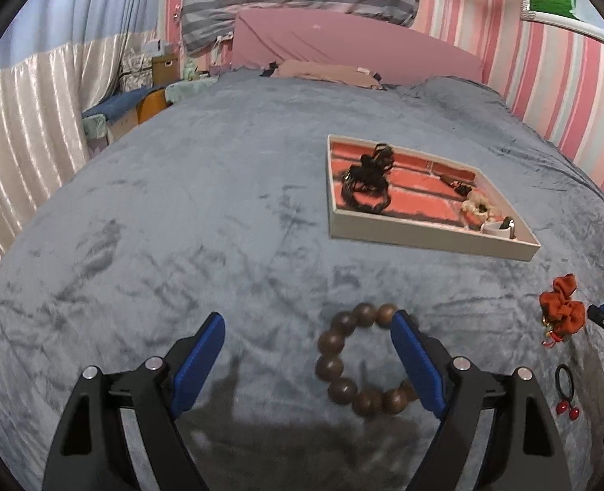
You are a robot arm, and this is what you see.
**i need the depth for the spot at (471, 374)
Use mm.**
61mm.

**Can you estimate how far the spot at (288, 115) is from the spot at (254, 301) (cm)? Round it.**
55cm.

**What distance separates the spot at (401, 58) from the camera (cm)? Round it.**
132cm.

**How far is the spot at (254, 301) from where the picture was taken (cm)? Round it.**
20cm.

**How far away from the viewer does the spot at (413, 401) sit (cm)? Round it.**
14cm.

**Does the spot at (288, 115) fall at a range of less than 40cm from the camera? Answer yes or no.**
No.

